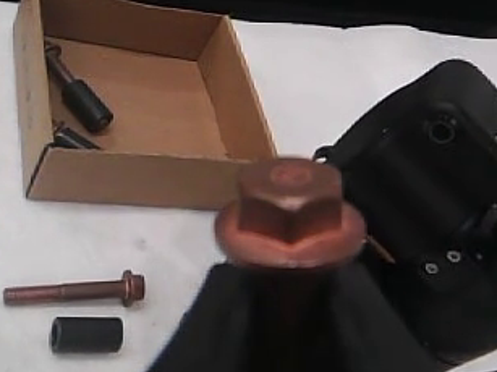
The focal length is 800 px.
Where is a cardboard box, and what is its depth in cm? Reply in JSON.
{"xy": [141, 181], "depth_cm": 47.8}
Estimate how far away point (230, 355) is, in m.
0.09
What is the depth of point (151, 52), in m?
0.60
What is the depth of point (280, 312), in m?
0.10
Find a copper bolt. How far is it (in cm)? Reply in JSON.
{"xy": [287, 219], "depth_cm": 10.0}
